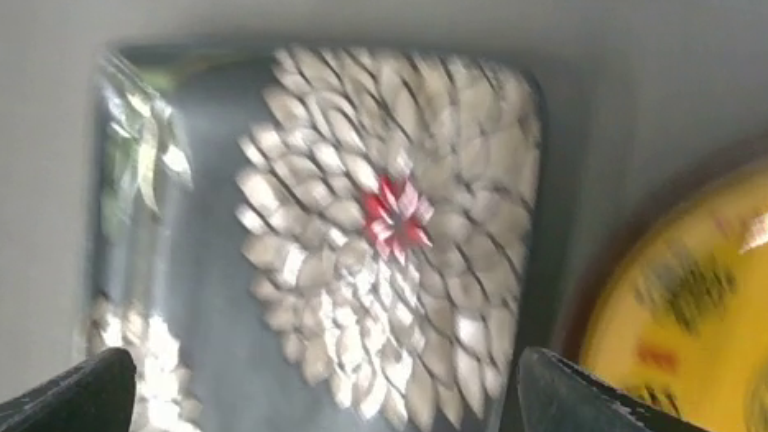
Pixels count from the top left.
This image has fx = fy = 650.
Question: fingertips to the floral plate at (359, 271), forward component along the gripper's axis only?
Answer: 6.9 cm

Question: left shift needed to align gripper with the floral plate at (359, 271)? Write 1 for yes and 0 for no.
Answer: 0

Question: Do I correct left or right to get aligned with the yellow plate at (754, 352)?
Answer: Right

Question: In this picture, how far from the camera is the yellow plate at (754, 352)?
Answer: 16.9 cm

